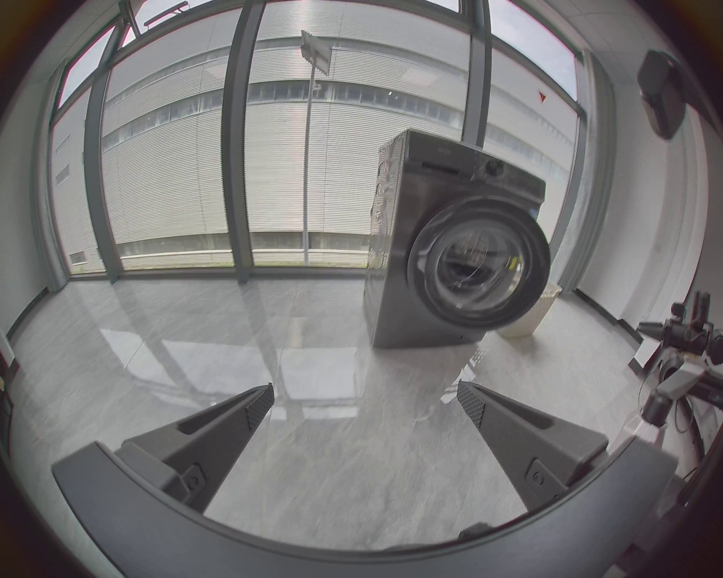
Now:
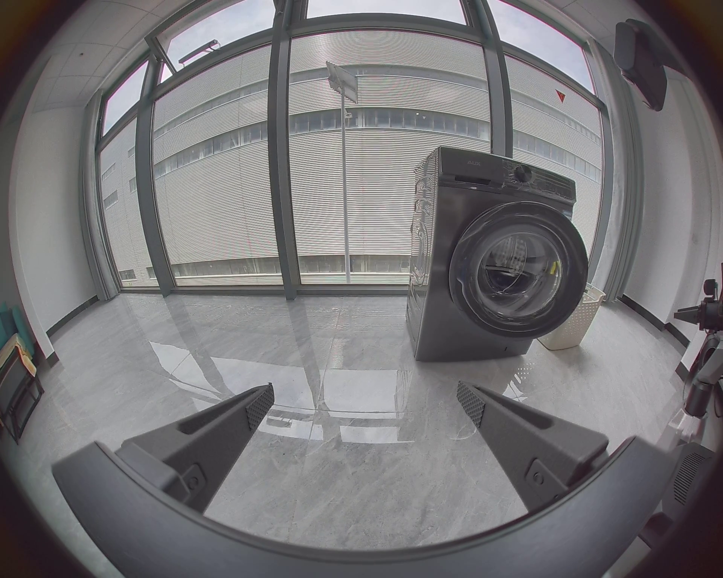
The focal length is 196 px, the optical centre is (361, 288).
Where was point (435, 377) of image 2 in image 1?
[392, 364]
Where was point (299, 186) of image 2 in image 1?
[259, 158]
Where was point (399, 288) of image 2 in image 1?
[356, 271]
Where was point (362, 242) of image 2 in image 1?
[322, 219]
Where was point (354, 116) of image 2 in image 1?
[323, 88]
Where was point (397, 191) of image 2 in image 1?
[360, 170]
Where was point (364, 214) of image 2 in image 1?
[325, 191]
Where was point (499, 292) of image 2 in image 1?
[458, 284]
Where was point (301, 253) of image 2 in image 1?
[256, 230]
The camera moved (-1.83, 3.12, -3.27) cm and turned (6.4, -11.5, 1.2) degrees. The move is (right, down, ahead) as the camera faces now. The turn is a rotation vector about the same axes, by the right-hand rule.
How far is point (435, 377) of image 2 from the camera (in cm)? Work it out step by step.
Match in image 1: (392, 364)
Lens distortion: too large to triangulate
Estimated depth ~ 74.8 cm
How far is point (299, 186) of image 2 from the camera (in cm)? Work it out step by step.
Match in image 1: (259, 158)
Lens distortion: too large to triangulate
Estimated depth ~ 121.5 cm
